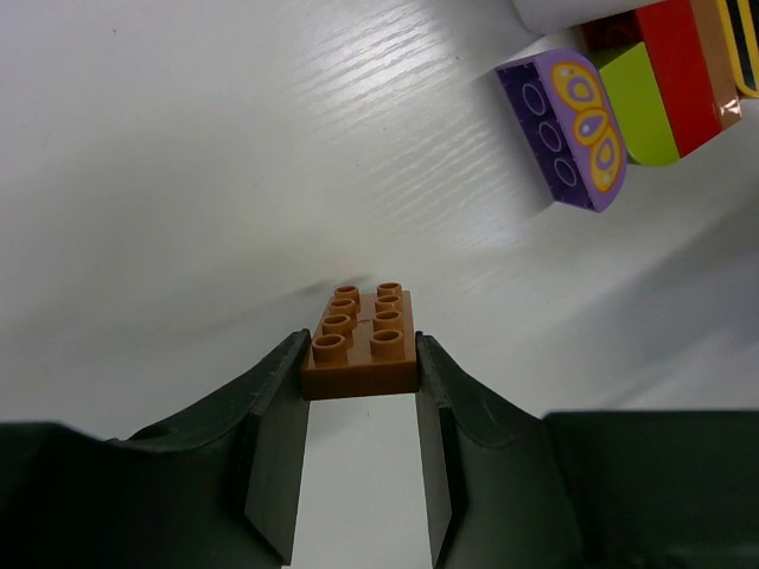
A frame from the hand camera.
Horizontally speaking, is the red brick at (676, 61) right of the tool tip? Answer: Yes
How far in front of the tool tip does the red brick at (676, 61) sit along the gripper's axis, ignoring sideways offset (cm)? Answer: 8.3 centimeters
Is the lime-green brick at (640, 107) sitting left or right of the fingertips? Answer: Right
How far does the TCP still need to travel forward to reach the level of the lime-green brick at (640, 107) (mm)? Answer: 73 millimeters
